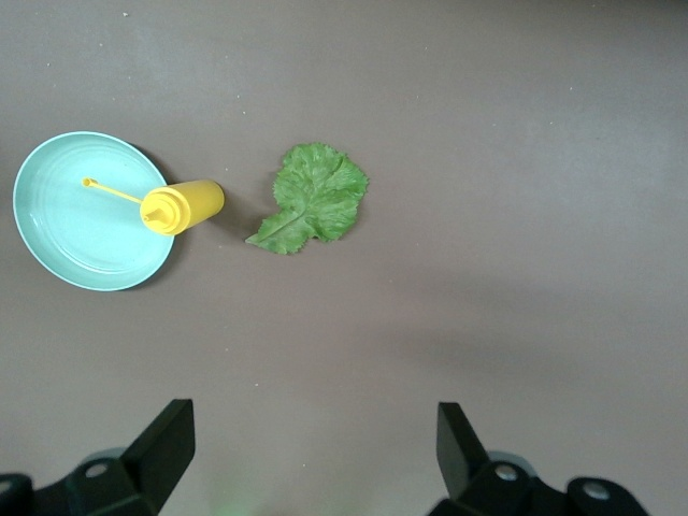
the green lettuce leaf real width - 110 millimetres
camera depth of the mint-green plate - 536 millimetres
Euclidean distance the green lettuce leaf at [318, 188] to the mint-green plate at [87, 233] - 306 millimetres
